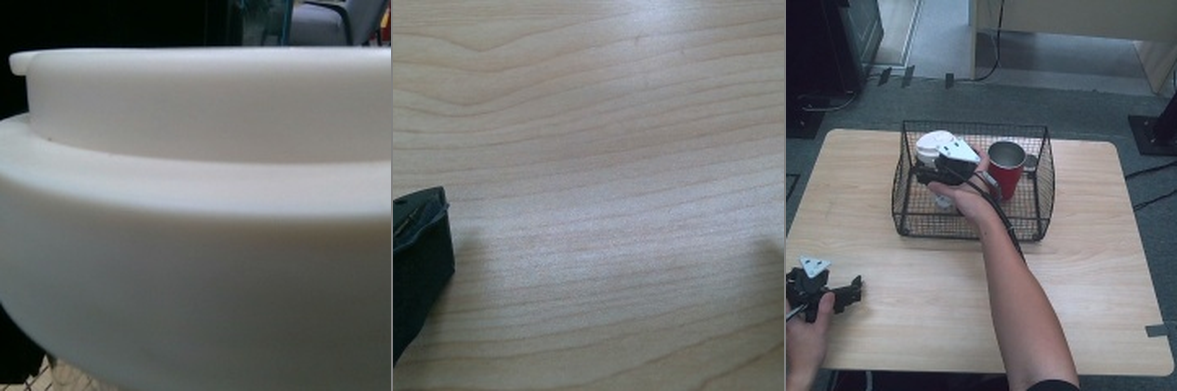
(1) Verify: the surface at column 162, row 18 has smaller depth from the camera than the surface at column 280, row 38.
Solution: Yes
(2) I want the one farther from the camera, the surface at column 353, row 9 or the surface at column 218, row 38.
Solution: The surface at column 353, row 9
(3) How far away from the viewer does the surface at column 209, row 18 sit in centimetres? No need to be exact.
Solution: 117cm
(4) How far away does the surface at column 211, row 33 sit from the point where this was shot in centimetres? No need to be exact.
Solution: 119cm
